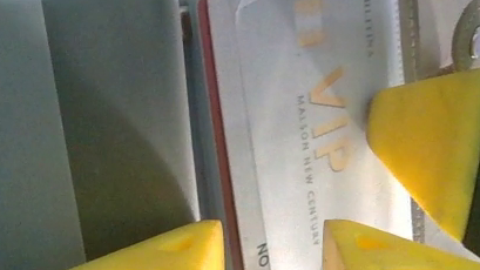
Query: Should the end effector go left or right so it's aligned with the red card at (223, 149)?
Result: left
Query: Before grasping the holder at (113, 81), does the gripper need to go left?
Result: yes
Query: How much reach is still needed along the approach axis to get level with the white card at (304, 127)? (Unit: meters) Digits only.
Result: 0.025
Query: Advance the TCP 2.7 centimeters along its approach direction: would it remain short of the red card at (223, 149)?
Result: no
